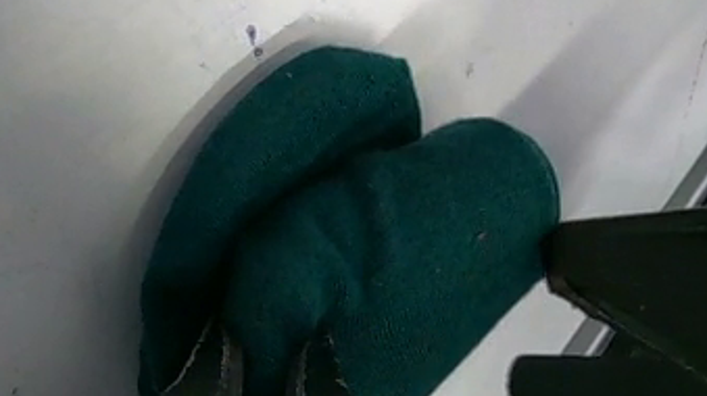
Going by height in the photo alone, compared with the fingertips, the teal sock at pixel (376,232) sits higher.
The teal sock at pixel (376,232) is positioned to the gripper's right.
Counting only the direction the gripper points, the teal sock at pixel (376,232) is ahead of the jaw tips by 0.5 inches.
